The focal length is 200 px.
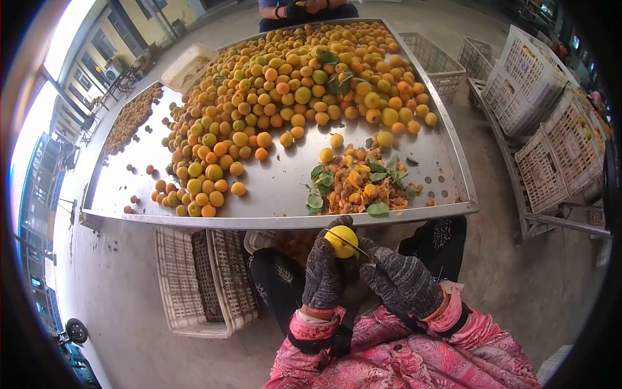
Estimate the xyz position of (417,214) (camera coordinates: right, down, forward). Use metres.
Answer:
(0.212, 0.061, 0.371)

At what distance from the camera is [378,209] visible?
0.385m

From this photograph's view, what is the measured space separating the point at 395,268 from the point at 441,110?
18.57 inches

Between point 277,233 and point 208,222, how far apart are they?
37.8cm

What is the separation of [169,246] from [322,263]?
84.0cm

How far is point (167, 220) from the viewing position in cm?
45.8

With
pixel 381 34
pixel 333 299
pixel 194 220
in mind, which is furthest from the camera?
pixel 381 34

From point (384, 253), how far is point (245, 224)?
309 mm

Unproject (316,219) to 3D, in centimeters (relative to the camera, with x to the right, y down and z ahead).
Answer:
(0.3, 7.2, 41.1)

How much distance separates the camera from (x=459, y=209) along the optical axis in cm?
35.0

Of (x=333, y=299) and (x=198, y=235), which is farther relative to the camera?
(x=198, y=235)

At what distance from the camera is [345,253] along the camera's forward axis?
24.7cm

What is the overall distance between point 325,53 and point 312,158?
0.321 meters

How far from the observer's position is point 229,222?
422 millimetres

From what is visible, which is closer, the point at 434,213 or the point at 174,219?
the point at 434,213

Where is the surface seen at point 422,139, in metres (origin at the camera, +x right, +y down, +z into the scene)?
(0.303, -0.128, 0.494)

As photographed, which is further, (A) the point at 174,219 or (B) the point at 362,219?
(A) the point at 174,219

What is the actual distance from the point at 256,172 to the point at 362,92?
0.369 m

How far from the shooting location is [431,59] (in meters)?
0.911

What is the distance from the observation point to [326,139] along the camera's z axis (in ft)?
1.764

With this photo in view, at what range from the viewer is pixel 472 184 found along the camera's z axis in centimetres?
36.8

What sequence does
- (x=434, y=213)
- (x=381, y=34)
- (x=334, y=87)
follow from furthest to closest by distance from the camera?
(x=381, y=34) > (x=334, y=87) > (x=434, y=213)

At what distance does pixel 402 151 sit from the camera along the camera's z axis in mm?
491
